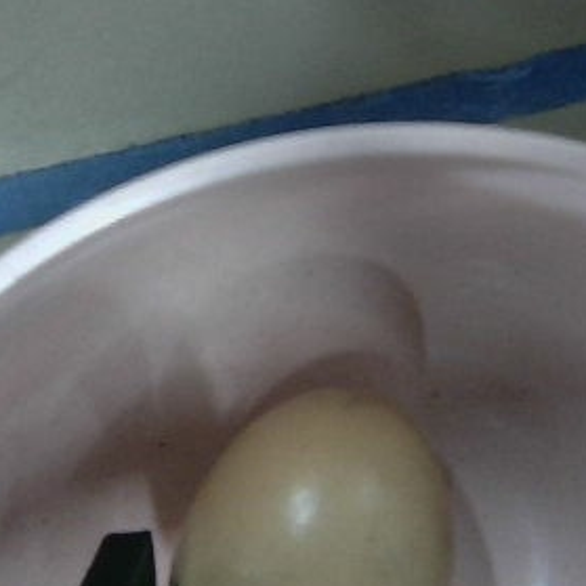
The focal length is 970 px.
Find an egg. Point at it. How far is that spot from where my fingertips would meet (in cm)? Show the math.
Where the fingertips would meet: pixel (410, 564), depth ~ 16.0 cm
Egg: pixel (309, 547), depth ~ 13.9 cm
Ahead = object depth - fingertip depth = 13.9 - 16.0 = -2.1 cm
Right of the fingertips ~ -1.6 cm
Down from the fingertips ~ -1.0 cm
Straight-line distance = sqrt(ahead**2 + right**2 + down**2) = sqrt((-2.1)**2 + (-1.6)**2 + (-1.0)**2) = 2.8 cm
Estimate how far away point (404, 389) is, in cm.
16.8
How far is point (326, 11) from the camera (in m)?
0.170
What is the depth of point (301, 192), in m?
0.143
